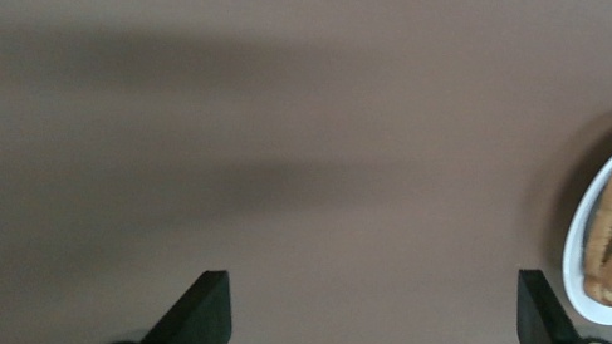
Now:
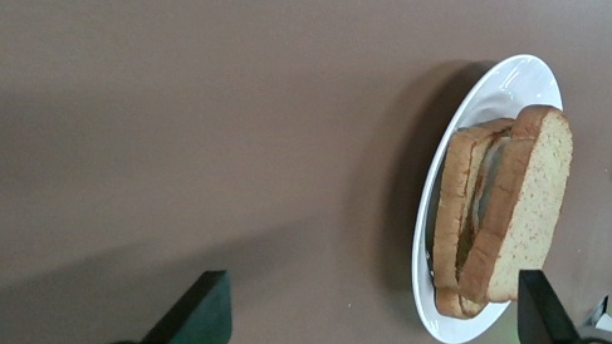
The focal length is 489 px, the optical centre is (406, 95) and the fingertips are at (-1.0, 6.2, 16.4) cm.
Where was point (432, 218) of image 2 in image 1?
[589, 221]
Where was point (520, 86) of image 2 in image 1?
out of view
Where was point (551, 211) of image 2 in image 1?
out of view
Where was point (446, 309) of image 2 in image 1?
[589, 292]
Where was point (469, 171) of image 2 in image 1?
out of view
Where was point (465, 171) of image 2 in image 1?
out of view
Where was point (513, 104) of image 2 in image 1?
out of view
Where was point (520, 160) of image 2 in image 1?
out of view
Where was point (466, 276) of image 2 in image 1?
[607, 271]
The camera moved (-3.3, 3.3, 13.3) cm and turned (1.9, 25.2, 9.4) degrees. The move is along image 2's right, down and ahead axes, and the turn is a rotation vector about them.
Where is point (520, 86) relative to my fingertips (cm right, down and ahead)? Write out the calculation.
Same point in image 1: out of view, so can't triangulate
Estimated depth ≈ 38.2 cm
Right of the camera = (x - centre x) · depth / focal length = (520 - 406) · 38.2 / 489 = 8.9 cm
Down from the camera = (y - centre y) · depth / focal length = (86 - 95) · 38.2 / 489 = -0.7 cm
Offset = (right, down, depth) - fingertips = (8.9, -0.7, 38.2) - (-1.0, 6.2, 16.4) = (9.9, -6.9, 21.8) cm
Between the fingers? no
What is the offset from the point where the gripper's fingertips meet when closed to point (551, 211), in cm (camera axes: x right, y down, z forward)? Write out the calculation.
Same point in image 1: out of view, so can't triangulate
Estimated depth ≈ 36.1 cm
Right of the camera = (x - centre x) · depth / focal length = (551 - 406) · 36.1 / 489 = 10.7 cm
Down from the camera = (y - centre y) · depth / focal length = (211 - 95) · 36.1 / 489 = 8.6 cm
Offset = (right, down, depth) - fingertips = (10.7, 8.6, 36.1) - (-1.0, 6.2, 16.4) = (11.7, 2.4, 19.7) cm
Between the fingers? no
